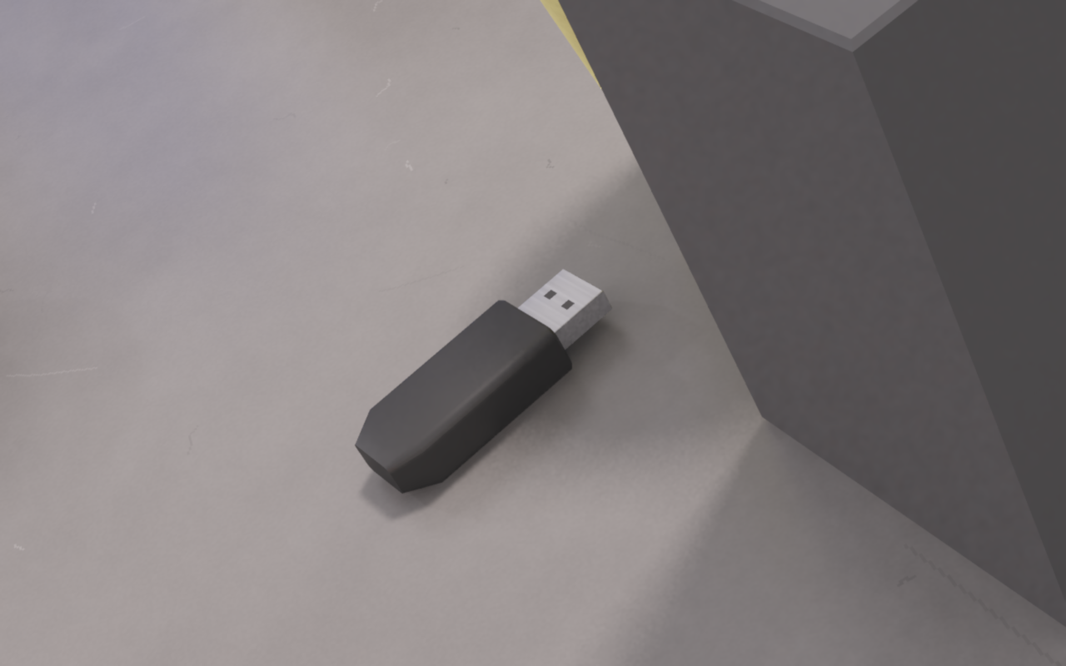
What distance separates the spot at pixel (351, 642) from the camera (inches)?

12.4 inches.

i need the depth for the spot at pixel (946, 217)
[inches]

8.6 inches.

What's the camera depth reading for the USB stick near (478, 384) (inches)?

13.1 inches.

